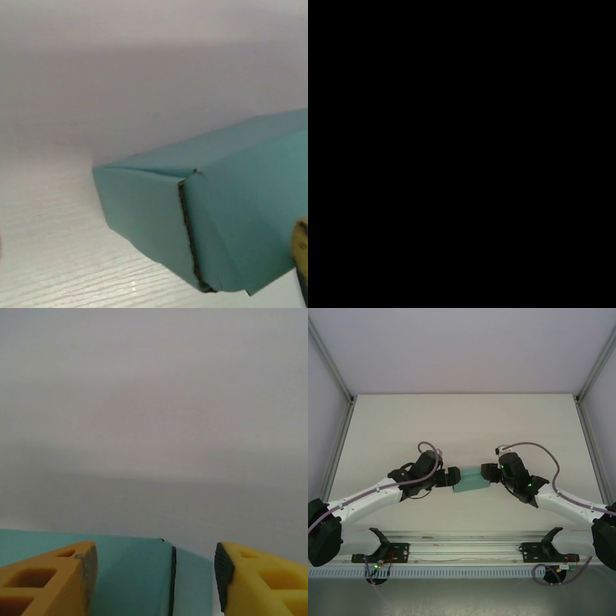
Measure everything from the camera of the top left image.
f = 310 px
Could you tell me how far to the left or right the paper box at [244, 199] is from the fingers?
right by 1.3 inches
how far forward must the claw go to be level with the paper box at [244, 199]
0.4 inches
